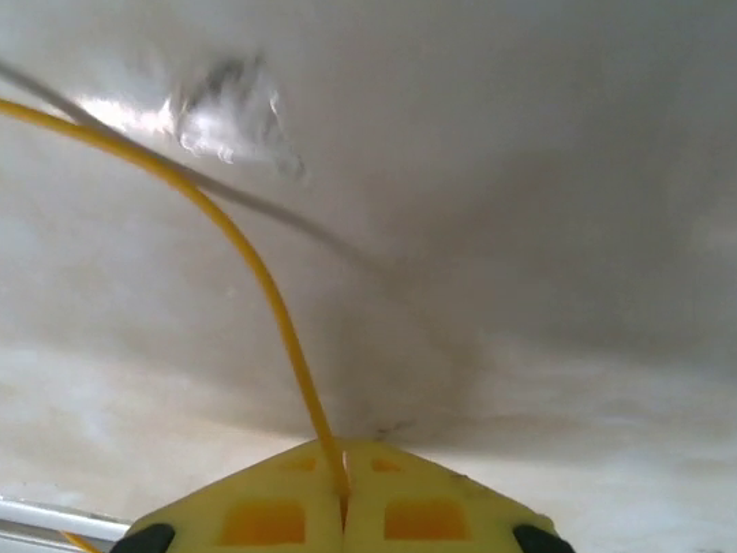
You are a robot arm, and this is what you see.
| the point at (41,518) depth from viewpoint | 12 centimetres |
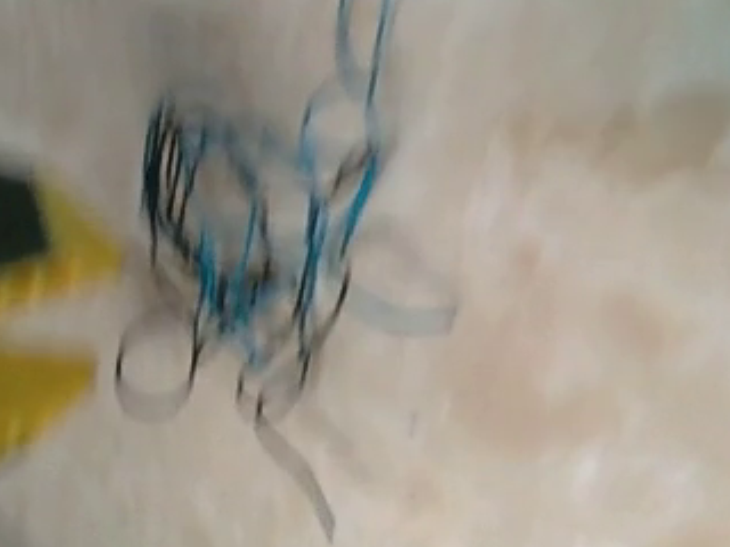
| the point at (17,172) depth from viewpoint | 29 centimetres |
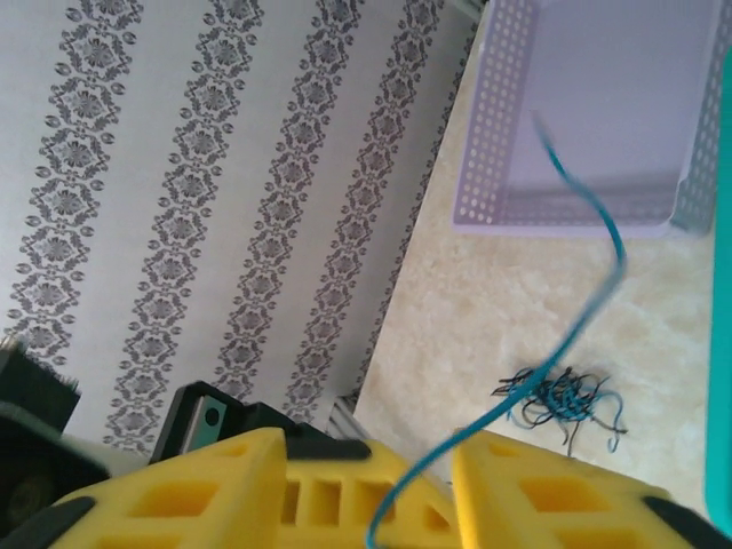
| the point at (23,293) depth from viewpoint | 55 centimetres |
